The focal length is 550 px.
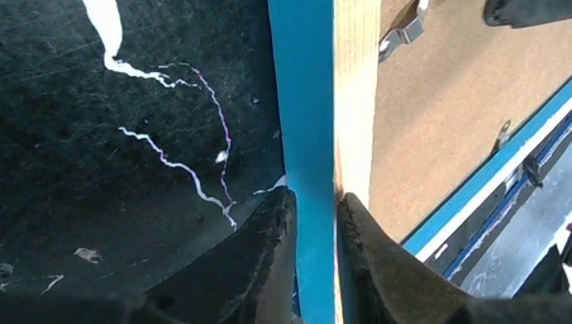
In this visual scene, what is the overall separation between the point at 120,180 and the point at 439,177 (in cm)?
15.4

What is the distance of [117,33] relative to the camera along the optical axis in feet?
0.317

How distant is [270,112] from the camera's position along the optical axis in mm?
140

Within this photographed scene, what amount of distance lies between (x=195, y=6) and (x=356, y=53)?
34 mm

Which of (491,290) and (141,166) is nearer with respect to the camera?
(141,166)

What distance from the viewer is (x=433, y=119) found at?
0.636ft

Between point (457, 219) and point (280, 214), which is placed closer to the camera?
point (280, 214)

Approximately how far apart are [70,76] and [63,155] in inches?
0.64

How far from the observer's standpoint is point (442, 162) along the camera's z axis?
225 millimetres

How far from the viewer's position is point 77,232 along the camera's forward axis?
0.117 meters

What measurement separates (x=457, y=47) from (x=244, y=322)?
0.449 ft

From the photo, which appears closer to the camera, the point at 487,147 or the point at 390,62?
the point at 390,62

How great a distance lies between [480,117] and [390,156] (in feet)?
0.218

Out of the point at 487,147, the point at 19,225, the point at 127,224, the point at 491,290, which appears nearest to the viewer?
the point at 19,225

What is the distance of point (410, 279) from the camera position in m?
0.085

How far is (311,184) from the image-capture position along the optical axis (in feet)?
0.496

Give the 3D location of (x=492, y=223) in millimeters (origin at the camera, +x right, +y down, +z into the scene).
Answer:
(156, 46, 405)

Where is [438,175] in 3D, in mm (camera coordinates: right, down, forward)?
(65, 6, 230)

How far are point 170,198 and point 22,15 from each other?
0.189ft

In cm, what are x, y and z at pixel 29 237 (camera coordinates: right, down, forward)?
(-4.9, 1.4, 10.9)

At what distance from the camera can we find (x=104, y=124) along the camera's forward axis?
0.106 meters

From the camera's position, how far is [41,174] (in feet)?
0.335

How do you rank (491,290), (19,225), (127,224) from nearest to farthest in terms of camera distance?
(19,225)
(127,224)
(491,290)
